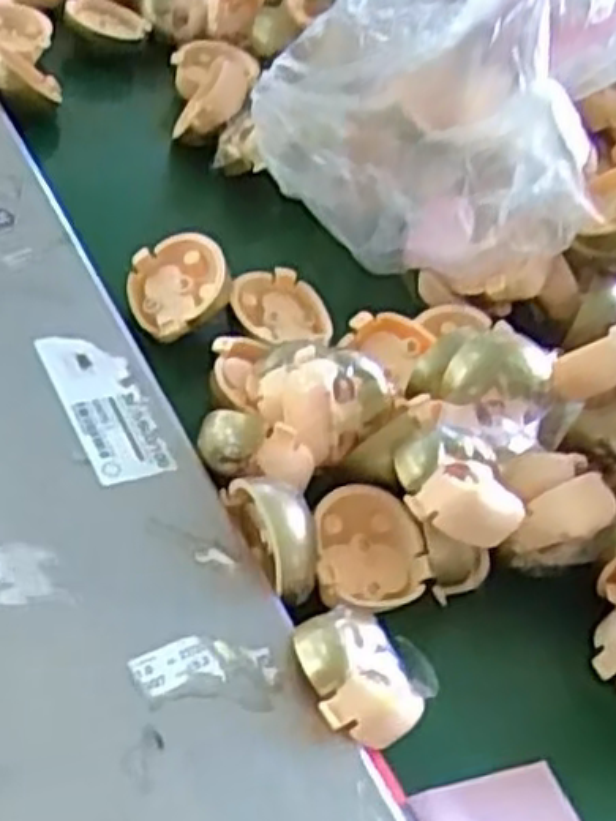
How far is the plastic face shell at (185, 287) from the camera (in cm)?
48.0
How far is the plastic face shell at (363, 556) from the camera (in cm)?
39.9
